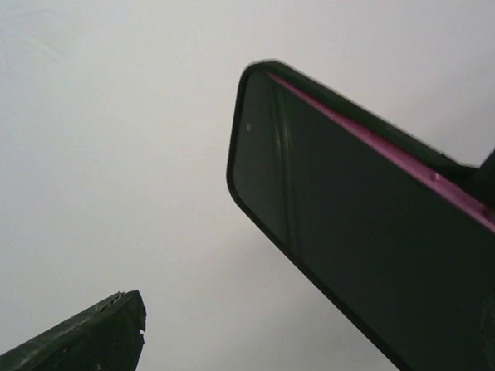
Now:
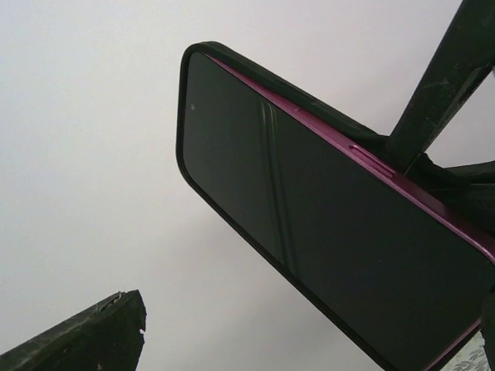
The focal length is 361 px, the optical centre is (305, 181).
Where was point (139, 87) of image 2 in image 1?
[206, 112]
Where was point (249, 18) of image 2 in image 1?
[310, 43]
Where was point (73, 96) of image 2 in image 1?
[148, 121]
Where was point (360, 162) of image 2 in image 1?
moved
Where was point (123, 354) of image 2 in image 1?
on the gripper
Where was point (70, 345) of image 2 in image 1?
on the gripper
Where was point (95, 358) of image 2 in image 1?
on the gripper
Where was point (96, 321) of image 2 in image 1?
on the gripper
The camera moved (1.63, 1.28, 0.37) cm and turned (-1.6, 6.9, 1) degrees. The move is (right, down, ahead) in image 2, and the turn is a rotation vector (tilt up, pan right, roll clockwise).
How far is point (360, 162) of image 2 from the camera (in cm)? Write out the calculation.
Same point in image 1: it moved, so can't triangulate
Estimated depth ~ 11.2 cm
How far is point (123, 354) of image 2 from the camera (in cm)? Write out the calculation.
Same point in image 1: it moves with the camera, so can't triangulate
Estimated depth ~ 8.5 cm
